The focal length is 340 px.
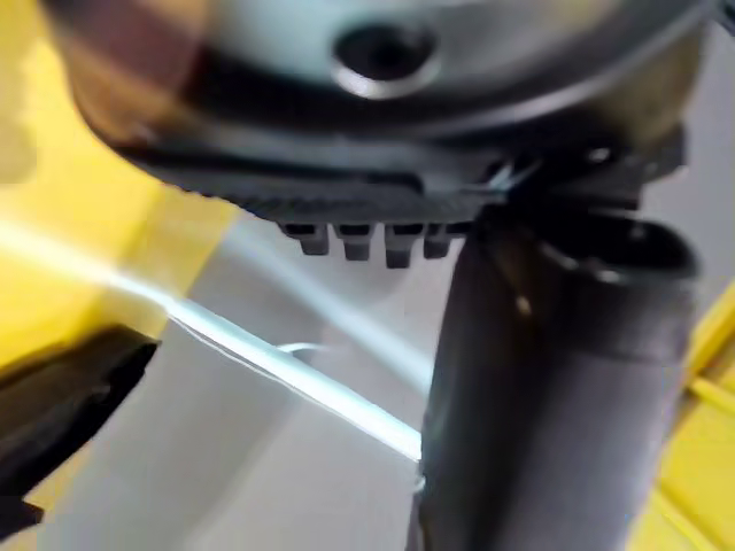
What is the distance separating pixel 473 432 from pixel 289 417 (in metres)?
0.629

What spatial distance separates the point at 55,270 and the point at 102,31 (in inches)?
9.37

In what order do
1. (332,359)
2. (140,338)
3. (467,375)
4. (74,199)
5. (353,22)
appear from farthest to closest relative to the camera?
(332,359) > (140,338) > (74,199) > (467,375) > (353,22)

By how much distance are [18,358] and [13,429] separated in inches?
2.06

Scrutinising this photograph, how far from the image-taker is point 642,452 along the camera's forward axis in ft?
0.155

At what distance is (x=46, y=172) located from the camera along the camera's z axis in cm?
17.0

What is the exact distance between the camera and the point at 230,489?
2.052ft

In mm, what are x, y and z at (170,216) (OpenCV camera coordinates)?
(-187, -68, 302)

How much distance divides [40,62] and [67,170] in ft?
0.185

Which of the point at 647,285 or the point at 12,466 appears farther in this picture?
the point at 12,466

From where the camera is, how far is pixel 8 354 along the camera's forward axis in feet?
0.671

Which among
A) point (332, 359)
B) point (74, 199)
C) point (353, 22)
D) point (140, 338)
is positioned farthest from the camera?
point (332, 359)

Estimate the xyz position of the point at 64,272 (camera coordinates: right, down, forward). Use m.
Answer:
(-0.203, -0.013, 0.217)

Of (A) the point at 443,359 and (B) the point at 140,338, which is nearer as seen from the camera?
(A) the point at 443,359

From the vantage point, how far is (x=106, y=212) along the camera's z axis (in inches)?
8.79

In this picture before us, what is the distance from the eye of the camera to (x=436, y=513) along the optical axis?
75mm

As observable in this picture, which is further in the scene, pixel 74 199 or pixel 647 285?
pixel 74 199

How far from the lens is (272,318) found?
62.1 cm

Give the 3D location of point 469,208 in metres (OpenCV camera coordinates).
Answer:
(0.016, -0.016, 0.065)

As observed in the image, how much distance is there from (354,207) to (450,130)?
0.082ft

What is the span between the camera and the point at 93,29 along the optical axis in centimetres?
4.0

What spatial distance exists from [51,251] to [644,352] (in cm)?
27.8

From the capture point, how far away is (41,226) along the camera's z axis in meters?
0.184
